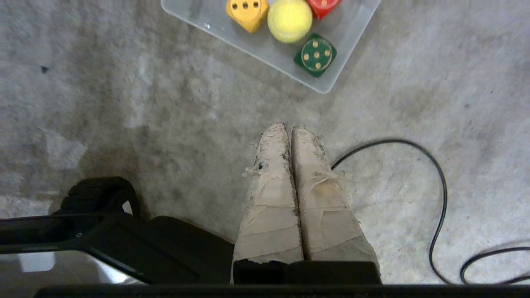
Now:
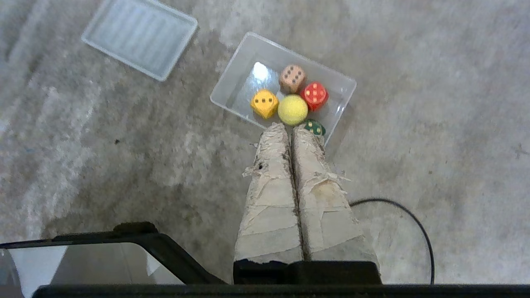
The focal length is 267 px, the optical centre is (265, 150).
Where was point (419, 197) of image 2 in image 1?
[445, 137]
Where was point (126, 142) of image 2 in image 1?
[57, 69]
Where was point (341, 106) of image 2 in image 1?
[363, 11]
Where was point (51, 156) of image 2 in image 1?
out of view
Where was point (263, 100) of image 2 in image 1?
[245, 5]
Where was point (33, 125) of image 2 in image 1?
out of view
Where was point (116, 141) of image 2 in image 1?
[44, 69]
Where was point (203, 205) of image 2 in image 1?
[178, 150]
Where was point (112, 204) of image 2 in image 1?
[64, 152]
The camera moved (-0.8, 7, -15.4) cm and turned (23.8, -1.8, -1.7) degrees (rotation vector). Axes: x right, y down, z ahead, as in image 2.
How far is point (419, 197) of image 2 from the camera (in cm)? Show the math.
Same point in image 1: (445, 137)
Lens distortion: small
Corrected for the turn = (445, 137) rotated by (-23.8, 1.8, 1.7) degrees = (470, 260)
Disparity in y = 260 - 197 = 63 px
Pixels from centre = 260 - 150 = 110 px
Depth = (focal length * move down - pixels from centre * move ahead) / disparity = (267 * 7 - 110 * (-15.4)) / 63 = (1869 - (-1694)) / 63 = 3563 / 63 = 56.6 cm
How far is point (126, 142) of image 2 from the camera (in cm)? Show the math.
Same point in image 1: (57, 69)
Lens distortion: small
Corrected for the turn = (57, 69) rotated by (-23.8, 1.8, 1.7) degrees = (79, 177)
Disparity in x = 79 - 126 = -47 px
Pixels from centre = 79 - 265 = -186 px
Depth = (focal length * move right - pixels from centre * move ahead) / disparity = (267 * (-0.8) - (-186) * (-15.4)) / (-47) = (-213.6 - 2864.4) / (-47) = -3078 / (-47) = 65.5 cm
